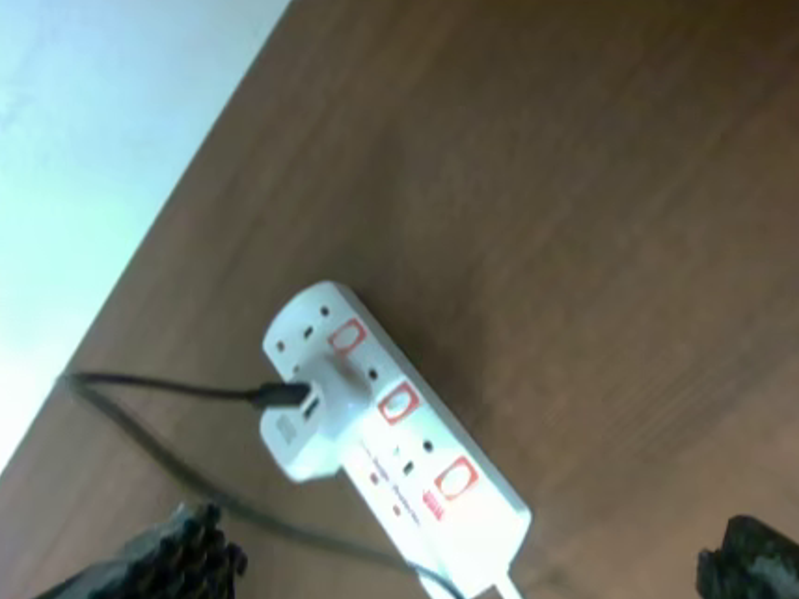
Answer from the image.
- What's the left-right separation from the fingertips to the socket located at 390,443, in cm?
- Left 5.1 centimetres
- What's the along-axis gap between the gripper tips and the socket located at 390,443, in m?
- 0.211 metres
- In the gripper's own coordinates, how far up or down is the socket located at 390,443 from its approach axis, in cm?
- Down 13.5 centimetres
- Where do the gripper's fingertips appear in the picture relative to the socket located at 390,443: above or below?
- Below
